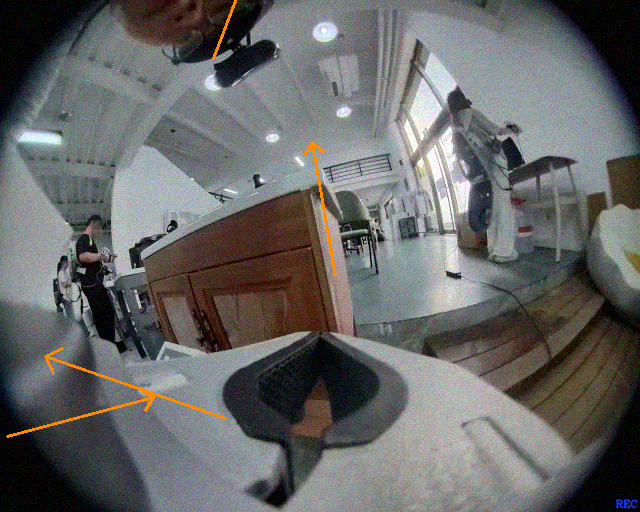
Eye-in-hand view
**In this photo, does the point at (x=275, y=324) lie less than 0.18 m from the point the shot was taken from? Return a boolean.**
false

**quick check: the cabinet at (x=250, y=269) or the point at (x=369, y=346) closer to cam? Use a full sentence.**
Of the cabinet at (x=250, y=269) and the point at (x=369, y=346), the one in front from the camera's view is the point at (x=369, y=346).

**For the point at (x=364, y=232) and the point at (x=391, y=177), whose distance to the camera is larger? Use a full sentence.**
Comparing the point at (x=391, y=177) and the point at (x=364, y=232), the more distant object is the point at (x=391, y=177).

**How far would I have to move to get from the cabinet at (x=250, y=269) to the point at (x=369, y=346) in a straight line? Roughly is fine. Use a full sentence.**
Measured in 3D, the distance from the cabinet at (x=250, y=269) to the point at (x=369, y=346) is 0.2 m.

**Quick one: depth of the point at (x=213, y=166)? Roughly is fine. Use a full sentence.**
In this image, the depth of the point at (x=213, y=166) is roughly 4.9 m.

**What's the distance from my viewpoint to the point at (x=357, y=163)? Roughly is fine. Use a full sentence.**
The depth of the point at (x=357, y=163) is 5.6 m.

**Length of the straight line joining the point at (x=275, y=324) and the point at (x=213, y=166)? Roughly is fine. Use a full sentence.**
From the point at (x=275, y=324) to the point at (x=213, y=166) it is 7.5 m.

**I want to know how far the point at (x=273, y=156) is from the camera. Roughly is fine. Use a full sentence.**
The point at (x=273, y=156) has a depth from the camera of 5.3 m.

